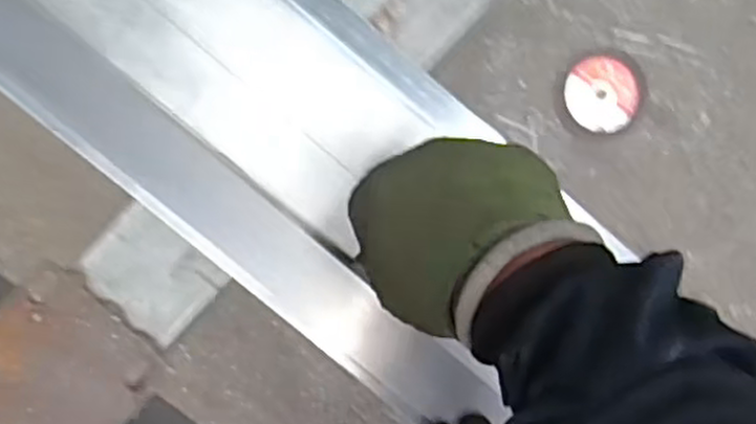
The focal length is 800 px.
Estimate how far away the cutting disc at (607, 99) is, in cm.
96.1
